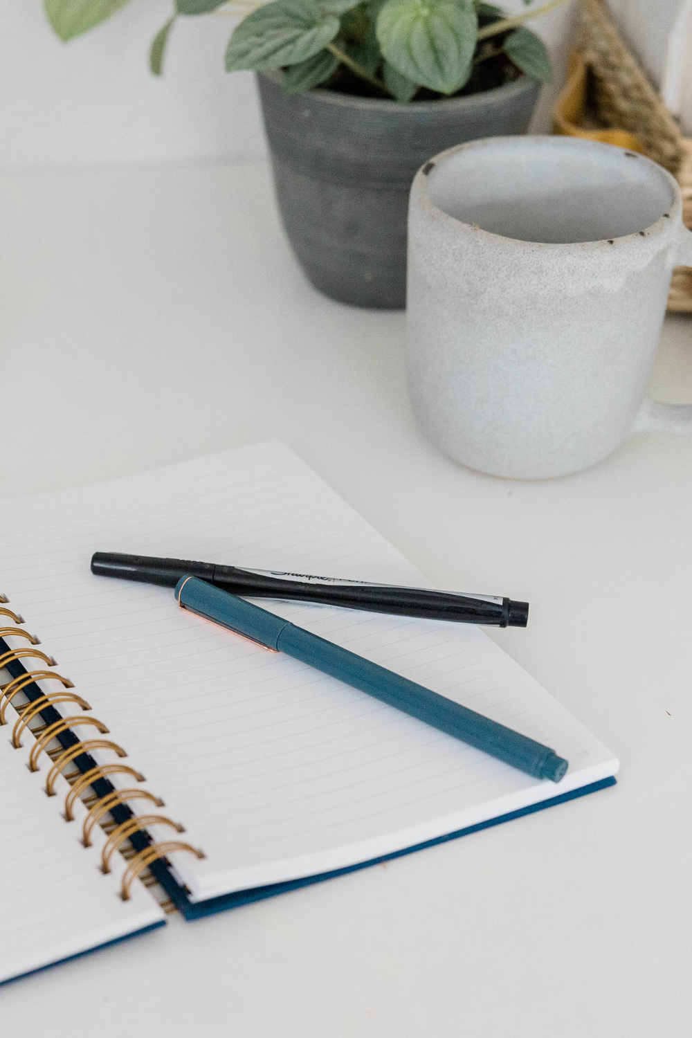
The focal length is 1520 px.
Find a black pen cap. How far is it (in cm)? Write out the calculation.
Location: (147, 568)
Opposite edges: (91, 564), (213, 573)
Size in the image = sqrt((213 - 91)**2 + (573 - 564)**2) = 122 px
Real size ~ 3.8 cm
Distance = focal length * real size / size in the image = 1520 * 3.8 / 122 = 47.3 cm
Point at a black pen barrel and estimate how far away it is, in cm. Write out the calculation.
Location: (319, 592)
Opposite edges: (91, 560), (527, 616)
Size in the image = sqrt((527 - 91)**2 + (616 - 560)**2) = 440 px
Real size ~ 13.5 cm
Distance = focal length * real size / size in the image = 1520 * 13.5 / 440 = 46.6 cm
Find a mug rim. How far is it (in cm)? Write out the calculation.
Location: (555, 142)
Opposite edges: (418, 169), (681, 203)
Size in the image = sqrt((681 - 418)**2 + (203 - 169)**2) = 265 px
Real size ~ 9.2 cm
Distance = focal length * real size / size in the image = 1520 * 9.2 / 265 = 52.8 cm
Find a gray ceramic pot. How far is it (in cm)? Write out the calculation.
Location: (367, 176)
Opposite edges: (290, 242), (525, 78)
Size in the image = sqrt((525 - 290)**2 + (242 - 78)**2) = 287 px
Real size ~ 11.2 cm
Distance = focal length * real size / size in the image = 1520 * 11.2 / 287 = 59.3 cm
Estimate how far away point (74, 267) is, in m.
0.69
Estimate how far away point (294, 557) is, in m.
0.49
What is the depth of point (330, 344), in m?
0.63
